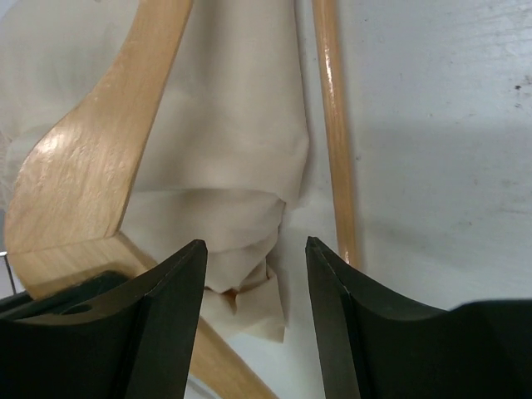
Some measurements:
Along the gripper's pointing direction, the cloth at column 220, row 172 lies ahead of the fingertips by 5.4 centimeters.
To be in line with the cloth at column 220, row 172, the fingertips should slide 2.2 centimeters left.
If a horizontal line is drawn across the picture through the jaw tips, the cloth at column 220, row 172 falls above it.
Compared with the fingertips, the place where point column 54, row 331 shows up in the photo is lower.
